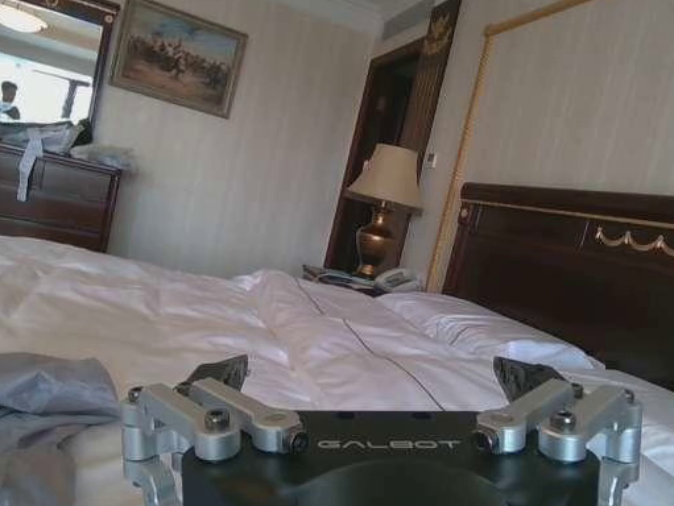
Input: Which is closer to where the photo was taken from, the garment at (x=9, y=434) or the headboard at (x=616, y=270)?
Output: the garment
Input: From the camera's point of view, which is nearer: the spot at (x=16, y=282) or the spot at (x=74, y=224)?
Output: the spot at (x=16, y=282)
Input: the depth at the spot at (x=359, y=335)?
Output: 4.0 feet
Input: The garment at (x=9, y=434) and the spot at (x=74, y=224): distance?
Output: 9.1 feet
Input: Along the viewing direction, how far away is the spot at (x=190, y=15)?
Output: 11.6 feet
